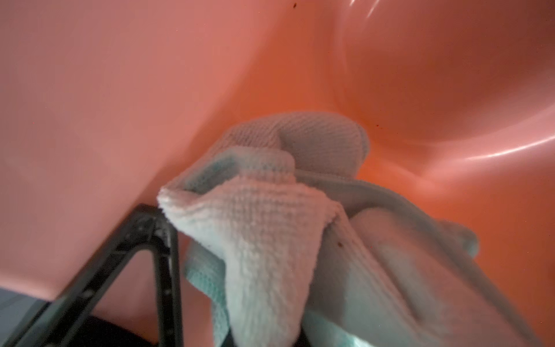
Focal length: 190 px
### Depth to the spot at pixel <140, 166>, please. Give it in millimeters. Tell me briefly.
Approximately 71 mm.

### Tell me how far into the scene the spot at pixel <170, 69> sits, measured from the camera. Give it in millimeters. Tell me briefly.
Its depth is about 67 mm.

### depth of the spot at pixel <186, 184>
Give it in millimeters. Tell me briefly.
Roughly 71 mm.

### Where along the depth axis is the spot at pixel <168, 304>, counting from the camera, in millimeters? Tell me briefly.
I'd say 78 mm.

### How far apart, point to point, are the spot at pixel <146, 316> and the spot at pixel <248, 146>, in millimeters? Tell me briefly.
The distance is about 75 mm.

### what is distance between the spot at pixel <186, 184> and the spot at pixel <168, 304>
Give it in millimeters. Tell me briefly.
Estimated: 47 mm.

